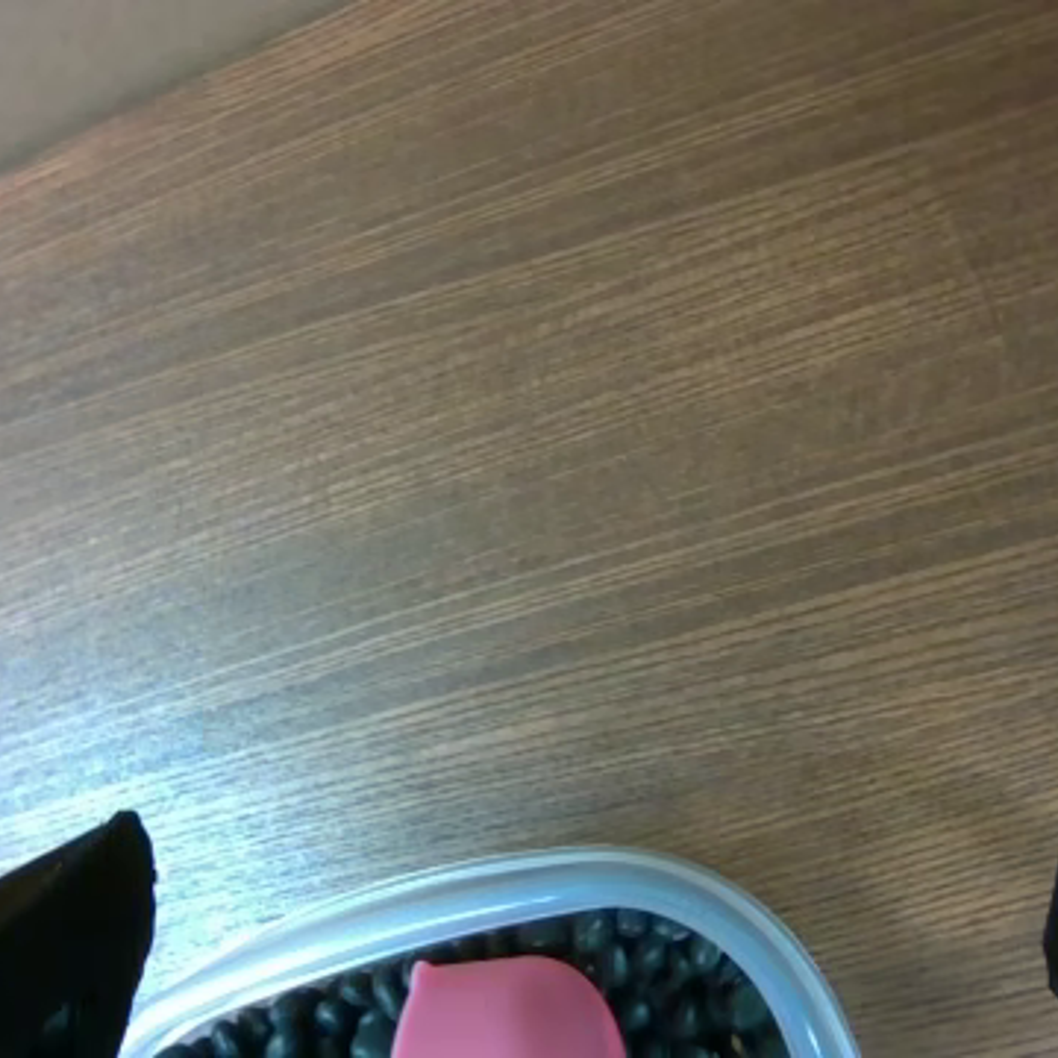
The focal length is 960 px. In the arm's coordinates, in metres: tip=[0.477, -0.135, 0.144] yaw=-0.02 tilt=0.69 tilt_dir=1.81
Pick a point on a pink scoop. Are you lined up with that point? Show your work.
Pink scoop: pixel (504, 1009)
Spot straight below the gripper: (746, 804)
Gap right in the picture ≈ -0.042 m
Gap up in the picture ≈ -0.037 m
Picture right, in the arm's axes = (cos(yaw), sin(yaw)) = (cos(-0.02), sin(-0.02)) = (1.000, -0.020)
Picture up, in the arm's axes = (-sin(yaw), cos(yaw)) = (0.020, 1.000)
Move = gap right · picture right + gap up · picture up = -0.042 · (1.000, -0.020) + (-0.037) · (0.020, 1.000) = (-0.043, -0.036) m
New position = tip + move = (0.477, -0.135) + (-0.043, -0.036) = (0.434, -0.171) m
Length of the move = √((-0.043)² + (-0.036)²) = 0.056 m
Lined up (within 0.02 m)? 0.056 ≥ 0.02, so no
